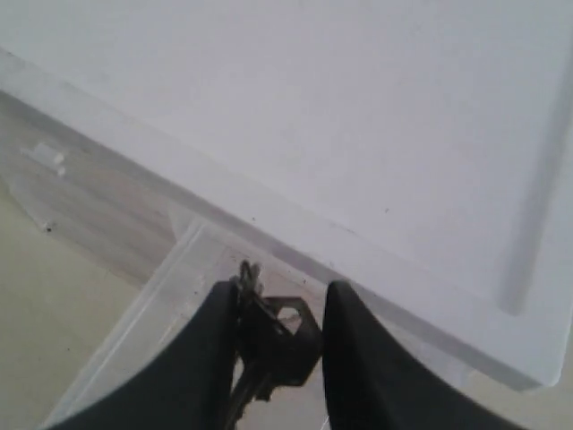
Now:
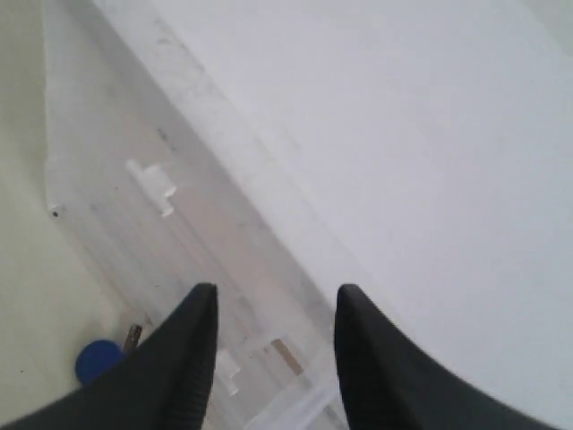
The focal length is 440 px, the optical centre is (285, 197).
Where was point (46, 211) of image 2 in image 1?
[39, 230]
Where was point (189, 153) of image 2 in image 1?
[33, 120]
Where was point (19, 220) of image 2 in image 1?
[23, 245]
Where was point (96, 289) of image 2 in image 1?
[101, 272]
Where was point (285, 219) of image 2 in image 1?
[103, 133]
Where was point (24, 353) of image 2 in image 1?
[63, 336]
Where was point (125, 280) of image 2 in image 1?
[119, 256]
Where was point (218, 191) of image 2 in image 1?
[63, 137]
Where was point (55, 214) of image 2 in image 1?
[49, 230]
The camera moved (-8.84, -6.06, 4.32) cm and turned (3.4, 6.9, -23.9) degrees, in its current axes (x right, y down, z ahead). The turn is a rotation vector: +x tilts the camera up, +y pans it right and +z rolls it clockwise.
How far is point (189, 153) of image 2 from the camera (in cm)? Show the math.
Match in image 1: (33, 120)
Lens distortion: small
With the camera's turn undone = (33, 120) rotated by (-3.4, -6.9, 23.9) degrees = (16, 29)
Parallax in x = 16 - 189 = -173 px
Pixels from centre = 16 - 285 = -269 px
Depth = (focal length × move right - pixels from centre × move ahead) / parallax = (440 × (-8.84) - (-269) × 4.32) / (-173) = (-3889.6 - (-1162.08)) / (-173) = -2727.52 / (-173) = 15.8 cm
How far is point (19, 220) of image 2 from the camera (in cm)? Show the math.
Match in image 1: (23, 245)
Lens distortion: small
With the camera's turn undone = (23, 245) rotated by (-3.4, -6.9, 23.9) degrees = (-56, 144)
Parallax in y = 144 - 220 = -76 px
Pixels from centre = 144 - 197 = -53 px
Depth = (focal length × move down - pixels from centre × move ahead) / parallax = (440 × (-6.06) - (-53) × 4.32) / (-76) = (-2666.4 - (-228.96)) / (-76) = -2437.44 / (-76) = 32.1 cm
